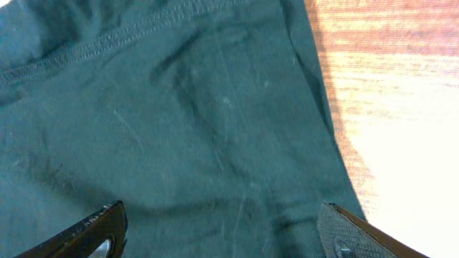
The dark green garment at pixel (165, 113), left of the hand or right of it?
left
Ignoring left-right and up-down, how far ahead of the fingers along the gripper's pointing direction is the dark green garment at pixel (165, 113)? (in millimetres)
104 mm
